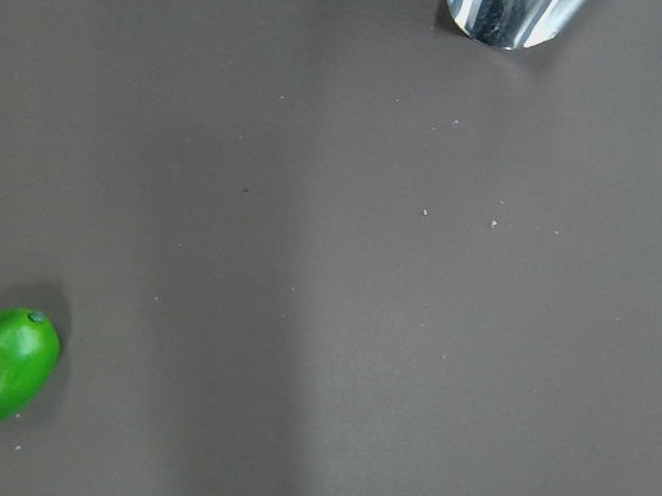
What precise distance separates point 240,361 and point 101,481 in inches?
4.71

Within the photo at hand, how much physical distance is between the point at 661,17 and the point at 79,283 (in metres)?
0.37

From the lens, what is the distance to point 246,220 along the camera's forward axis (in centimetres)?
35.3

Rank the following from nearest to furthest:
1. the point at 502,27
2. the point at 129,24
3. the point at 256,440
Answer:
the point at 502,27 < the point at 129,24 < the point at 256,440

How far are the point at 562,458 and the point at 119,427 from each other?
0.28 metres

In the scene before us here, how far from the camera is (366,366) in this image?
0.36 metres

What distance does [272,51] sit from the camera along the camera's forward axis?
0.34m

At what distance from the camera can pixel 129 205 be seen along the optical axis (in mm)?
357

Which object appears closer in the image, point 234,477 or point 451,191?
point 451,191

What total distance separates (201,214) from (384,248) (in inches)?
4.36

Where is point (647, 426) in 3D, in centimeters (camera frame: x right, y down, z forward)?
(19.2, 10.8, 35.3)

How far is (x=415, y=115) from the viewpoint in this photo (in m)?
0.34

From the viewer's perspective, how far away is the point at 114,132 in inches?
13.85

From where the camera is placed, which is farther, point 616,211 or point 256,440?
point 256,440

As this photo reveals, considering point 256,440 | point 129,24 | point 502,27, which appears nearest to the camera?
point 502,27

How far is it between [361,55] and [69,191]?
0.19 meters

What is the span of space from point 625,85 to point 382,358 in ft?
0.70

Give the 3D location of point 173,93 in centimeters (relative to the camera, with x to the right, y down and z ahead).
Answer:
(-9.2, -9.0, 34.7)

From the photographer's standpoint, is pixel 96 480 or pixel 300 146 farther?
pixel 96 480

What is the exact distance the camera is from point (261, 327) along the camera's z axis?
361 mm

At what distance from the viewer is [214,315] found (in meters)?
0.36

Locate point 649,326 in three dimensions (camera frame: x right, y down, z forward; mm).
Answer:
(190, 47, 346)

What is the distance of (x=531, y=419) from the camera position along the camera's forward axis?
35.7 centimetres
